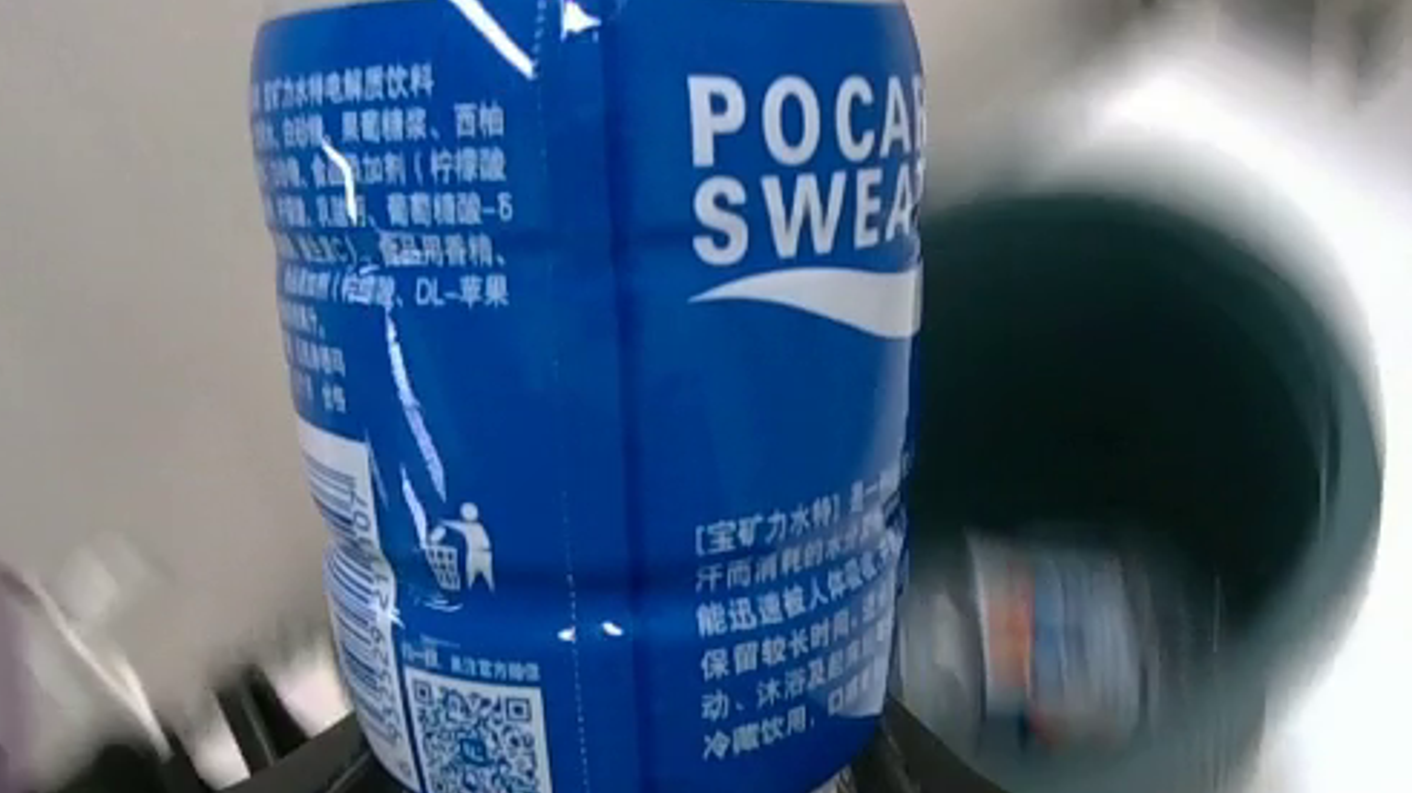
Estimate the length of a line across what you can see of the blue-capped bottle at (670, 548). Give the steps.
Actual span ~ 4.8 cm
Edge pixels: (329, 548), (901, 548)
Span in pixels = 901 - 329 = 572 px
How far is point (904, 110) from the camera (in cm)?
8.6
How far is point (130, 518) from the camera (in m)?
0.677
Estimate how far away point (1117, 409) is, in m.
0.459
